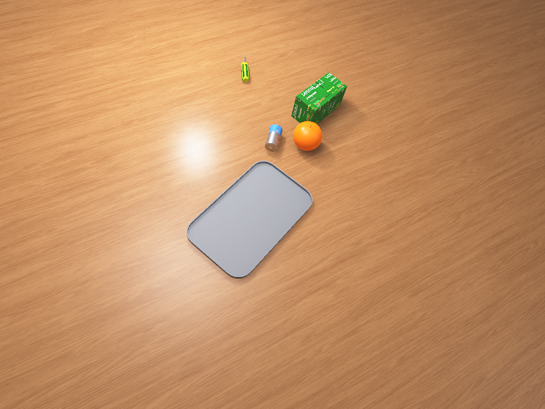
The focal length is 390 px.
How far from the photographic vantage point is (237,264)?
83.0 centimetres

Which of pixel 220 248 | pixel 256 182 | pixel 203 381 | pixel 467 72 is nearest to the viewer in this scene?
pixel 203 381

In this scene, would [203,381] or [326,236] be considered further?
[326,236]

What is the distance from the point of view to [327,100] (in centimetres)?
98.9

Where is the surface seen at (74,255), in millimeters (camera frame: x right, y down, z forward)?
(-404, 103, 800)

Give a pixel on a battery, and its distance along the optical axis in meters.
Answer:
[273,138], 0.964 meters

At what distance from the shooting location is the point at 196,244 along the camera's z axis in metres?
0.832

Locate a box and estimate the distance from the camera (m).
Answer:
[318, 100], 0.985 m

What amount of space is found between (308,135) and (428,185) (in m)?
0.335

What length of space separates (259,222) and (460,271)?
0.469 m

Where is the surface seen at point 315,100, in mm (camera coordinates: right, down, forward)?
(108, -259, 982)

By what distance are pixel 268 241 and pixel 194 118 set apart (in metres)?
0.382

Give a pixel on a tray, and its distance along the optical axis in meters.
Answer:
[249,219], 0.884 meters

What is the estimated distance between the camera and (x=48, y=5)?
1134 millimetres

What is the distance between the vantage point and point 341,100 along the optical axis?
1.067 metres

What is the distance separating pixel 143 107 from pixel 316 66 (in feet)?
1.666

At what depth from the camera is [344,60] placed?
46.35 inches

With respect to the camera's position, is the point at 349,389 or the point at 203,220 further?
the point at 203,220

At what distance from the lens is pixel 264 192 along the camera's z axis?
0.922 metres

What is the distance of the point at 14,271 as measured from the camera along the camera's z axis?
30.33 inches
